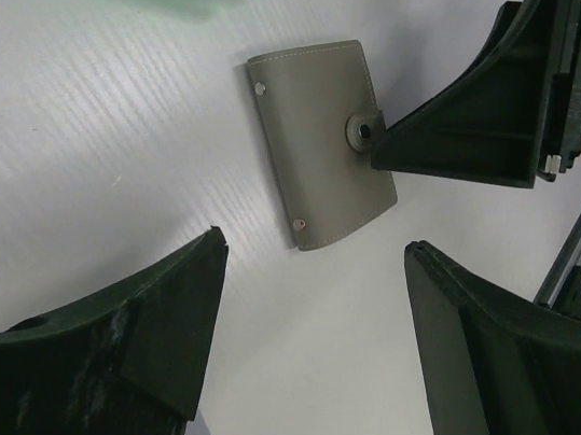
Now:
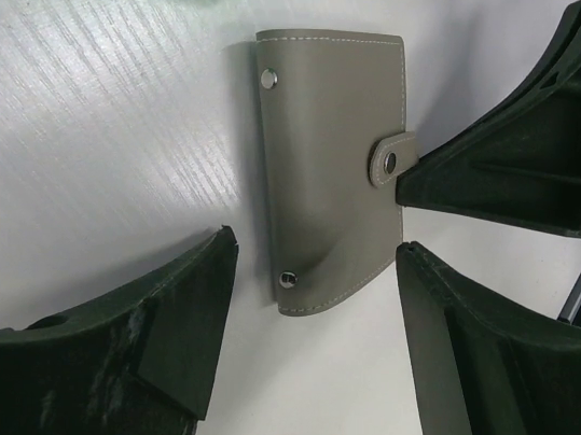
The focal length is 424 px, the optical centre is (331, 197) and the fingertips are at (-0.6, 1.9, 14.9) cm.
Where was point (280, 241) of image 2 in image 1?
[290, 198]
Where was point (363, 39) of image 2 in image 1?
[327, 47]
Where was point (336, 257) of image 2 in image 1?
[334, 205]
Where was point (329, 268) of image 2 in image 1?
[330, 213]
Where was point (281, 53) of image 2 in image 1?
[267, 69]
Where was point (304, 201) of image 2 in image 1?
[301, 169]
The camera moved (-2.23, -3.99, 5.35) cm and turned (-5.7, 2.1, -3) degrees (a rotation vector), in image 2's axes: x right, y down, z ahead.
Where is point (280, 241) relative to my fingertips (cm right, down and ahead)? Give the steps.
Match in image 1: (290, 198)
Lens distortion: small
Corrected for the turn = (290, 198) rotated by (5.7, -2.1, 3) degrees = (275, 153)
Parallax in y = 153 - 241 = -88 px
Pixels from centre = 153 - 197 = -44 px
Depth = (focal length * move down - pixels from centre * move ahead) / parallax = (424 * (-3.99) - (-44) * 5.35) / (-88) = (-1691.76 - (-235.4)) / (-88) = -1456.36 / (-88) = 16.5 cm
Right of the camera = (x - centre x) * depth / focal length = (280 - 331) * 16.5 / 424 = -2.0 cm
Down from the camera = (y - centre y) * depth / focal length = (241 - 197) * 16.5 / 424 = 1.7 cm
From the fingertips = (right, down, depth) - fingertips = (-2.0, 1.7, 16.5) - (-0.6, 1.9, 14.9) = (-1.4, -0.2, 1.6) cm
Between the fingers? maybe
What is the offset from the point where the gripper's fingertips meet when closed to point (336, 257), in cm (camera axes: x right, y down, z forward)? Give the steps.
Match in image 1: (334, 205)
Lens distortion: small
Corrected for the turn = (334, 205) rotated by (5.7, -2.1, 3) degrees = (319, 162)
Parallax in y = 162 - 257 = -95 px
Pixels from centre = 162 - 197 = -35 px
Depth = (focal length * move down - pixels from centre * move ahead) / parallax = (424 * (-3.99) - (-35) * 5.35) / (-95) = (-1691.76 - (-187.25)) / (-95) = -1504.51 / (-95) = 15.8 cm
Right of the camera = (x - centre x) * depth / focal length = (336 - 331) * 15.8 / 424 = 0.2 cm
Down from the camera = (y - centre y) * depth / focal length = (257 - 197) * 15.8 / 424 = 2.2 cm
From the fingertips = (right, down, depth) - fingertips = (0.2, 2.2, 15.8) - (-0.6, 1.9, 14.9) = (0.8, 0.3, 0.9) cm
Between the fingers? yes
